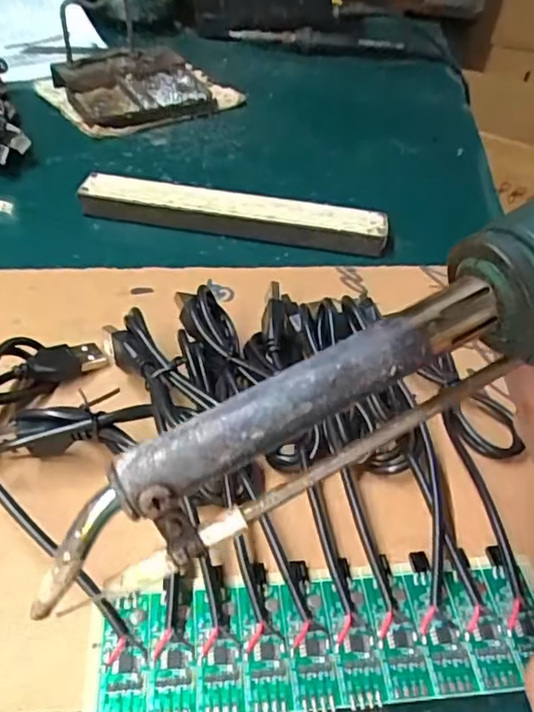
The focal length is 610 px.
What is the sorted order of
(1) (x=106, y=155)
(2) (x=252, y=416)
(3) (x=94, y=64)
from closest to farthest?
(2) (x=252, y=416) < (1) (x=106, y=155) < (3) (x=94, y=64)

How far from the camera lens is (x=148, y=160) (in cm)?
47.4

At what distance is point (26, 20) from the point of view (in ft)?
2.098

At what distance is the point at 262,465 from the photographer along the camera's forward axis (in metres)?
0.227

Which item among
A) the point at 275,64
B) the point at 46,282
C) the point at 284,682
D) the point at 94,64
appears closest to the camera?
the point at 284,682

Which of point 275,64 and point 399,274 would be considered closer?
point 399,274

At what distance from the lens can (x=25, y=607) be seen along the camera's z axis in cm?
18.4

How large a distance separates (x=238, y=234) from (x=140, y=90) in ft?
0.708

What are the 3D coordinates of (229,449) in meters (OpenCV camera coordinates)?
(-0.007, 0.017, 0.113)

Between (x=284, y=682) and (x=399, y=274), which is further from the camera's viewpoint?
(x=399, y=274)

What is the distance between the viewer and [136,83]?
53.5cm

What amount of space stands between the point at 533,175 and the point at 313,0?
29.50 inches

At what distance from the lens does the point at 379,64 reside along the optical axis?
2.127 ft

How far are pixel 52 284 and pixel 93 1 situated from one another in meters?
0.496

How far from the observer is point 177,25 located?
2.285 feet

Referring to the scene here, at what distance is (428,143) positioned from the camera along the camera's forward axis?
1.732 ft

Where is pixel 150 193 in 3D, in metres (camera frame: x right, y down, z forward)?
(-0.076, -0.106, 0.403)

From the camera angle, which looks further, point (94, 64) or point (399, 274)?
point (94, 64)

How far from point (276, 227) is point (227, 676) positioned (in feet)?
0.935

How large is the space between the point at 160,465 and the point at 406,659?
0.112 meters

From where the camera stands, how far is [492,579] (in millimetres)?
197

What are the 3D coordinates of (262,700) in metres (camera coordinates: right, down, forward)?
(-0.001, 0.096, 0.166)

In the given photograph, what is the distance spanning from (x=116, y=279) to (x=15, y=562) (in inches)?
6.01
